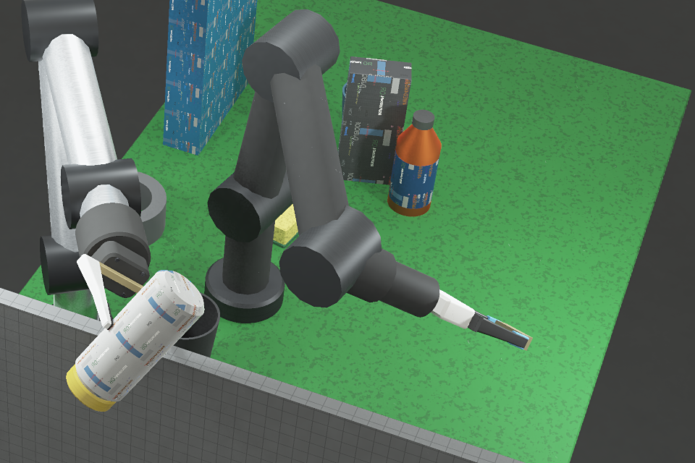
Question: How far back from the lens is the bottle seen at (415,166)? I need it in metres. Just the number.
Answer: 2.30

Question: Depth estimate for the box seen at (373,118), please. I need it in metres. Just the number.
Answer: 2.33

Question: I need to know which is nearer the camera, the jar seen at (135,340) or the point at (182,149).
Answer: jar seen at (135,340)

